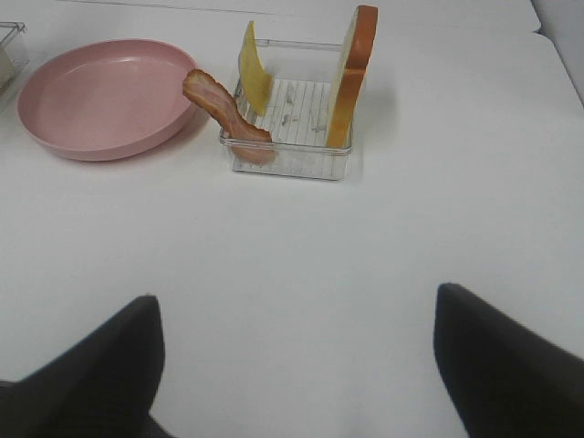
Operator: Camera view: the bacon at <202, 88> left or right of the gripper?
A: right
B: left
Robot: B: left
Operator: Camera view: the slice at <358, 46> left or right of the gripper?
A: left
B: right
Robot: B: right
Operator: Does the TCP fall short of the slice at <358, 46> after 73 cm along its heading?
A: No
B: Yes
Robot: A: No
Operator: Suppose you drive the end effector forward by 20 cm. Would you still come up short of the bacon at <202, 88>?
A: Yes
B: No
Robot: A: Yes
